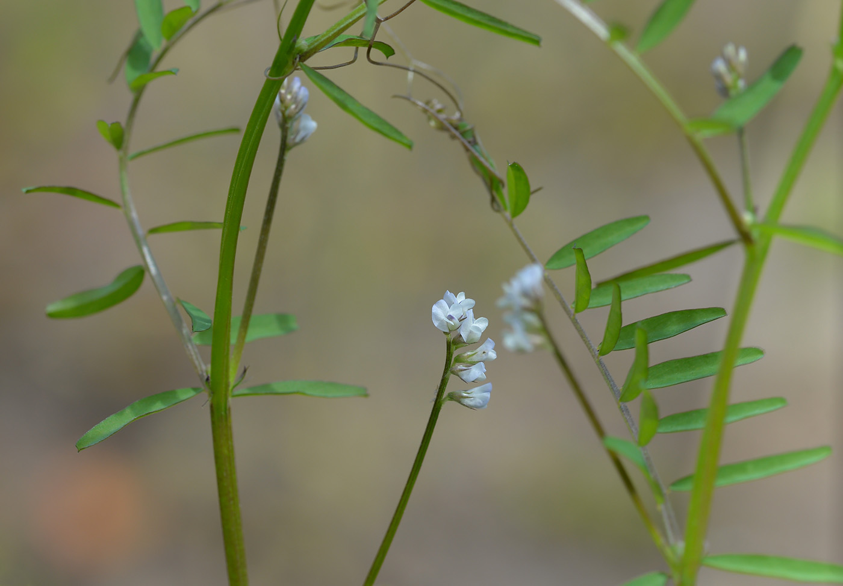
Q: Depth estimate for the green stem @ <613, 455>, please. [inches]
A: 2.8 inches.
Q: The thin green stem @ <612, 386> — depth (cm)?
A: 7.8 centimetres.
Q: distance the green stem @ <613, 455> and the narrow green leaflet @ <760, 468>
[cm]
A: 1.3 centimetres.
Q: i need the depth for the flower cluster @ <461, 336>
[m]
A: 0.086 metres.
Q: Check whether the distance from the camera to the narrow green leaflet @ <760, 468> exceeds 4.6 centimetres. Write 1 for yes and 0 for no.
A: 1
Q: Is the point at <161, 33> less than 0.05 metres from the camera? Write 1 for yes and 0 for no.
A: 0
